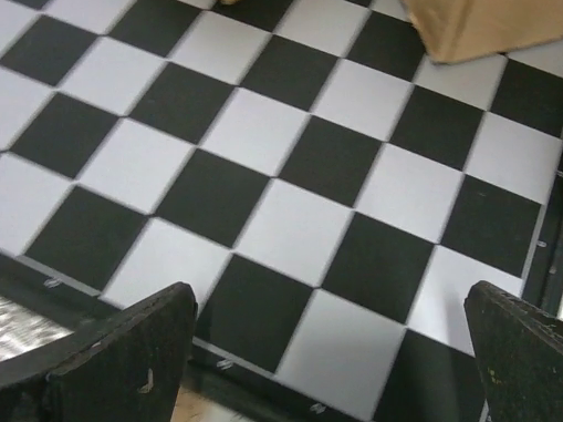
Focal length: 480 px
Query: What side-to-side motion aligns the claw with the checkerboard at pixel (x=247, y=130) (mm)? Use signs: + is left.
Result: 36
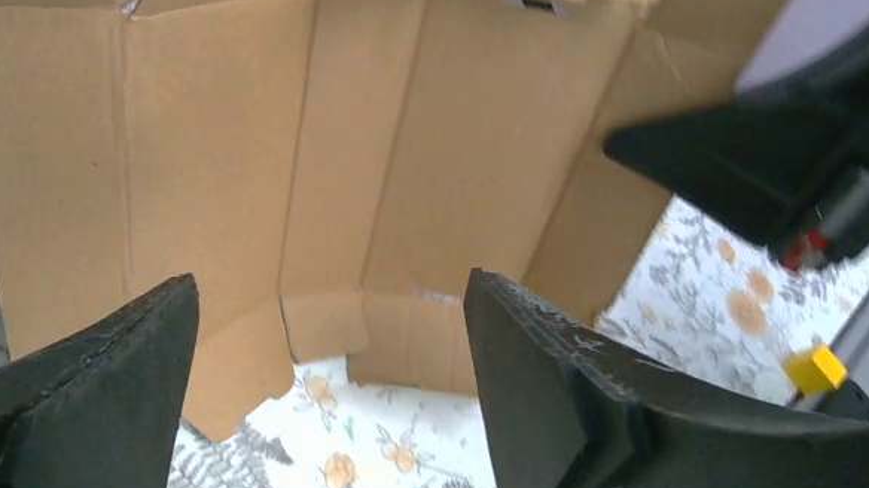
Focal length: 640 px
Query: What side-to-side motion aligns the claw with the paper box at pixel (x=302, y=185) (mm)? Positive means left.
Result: 17
